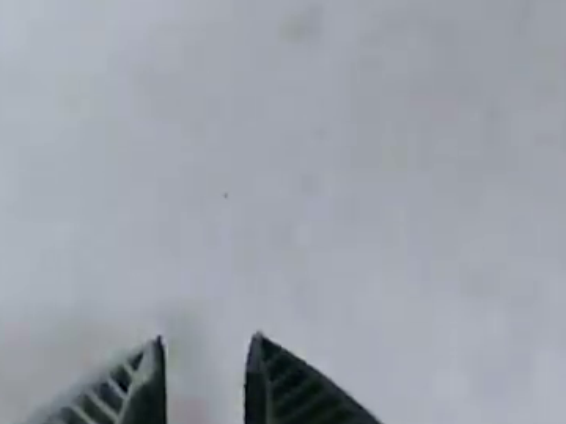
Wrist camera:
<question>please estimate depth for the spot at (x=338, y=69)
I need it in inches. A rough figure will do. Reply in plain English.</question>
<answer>The depth of the spot at (x=338, y=69) is 6 inches.</answer>
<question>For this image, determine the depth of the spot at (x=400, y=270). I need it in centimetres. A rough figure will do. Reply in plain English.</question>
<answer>The camera sees the spot at (x=400, y=270) at a depth of 15 centimetres.</answer>
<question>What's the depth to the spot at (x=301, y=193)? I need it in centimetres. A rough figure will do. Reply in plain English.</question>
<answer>In this image, the depth of the spot at (x=301, y=193) is roughly 15 centimetres.</answer>
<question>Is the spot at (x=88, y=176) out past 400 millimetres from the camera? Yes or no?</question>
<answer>no</answer>
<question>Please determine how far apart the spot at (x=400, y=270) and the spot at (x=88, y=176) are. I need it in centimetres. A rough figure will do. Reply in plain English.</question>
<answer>The actual distance between the spot at (x=400, y=270) and the spot at (x=88, y=176) is close to 7 centimetres.</answer>
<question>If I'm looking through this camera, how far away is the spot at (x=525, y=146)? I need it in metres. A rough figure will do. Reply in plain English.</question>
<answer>In camera coordinates, the spot at (x=525, y=146) has a depth of 0.15 metres.</answer>
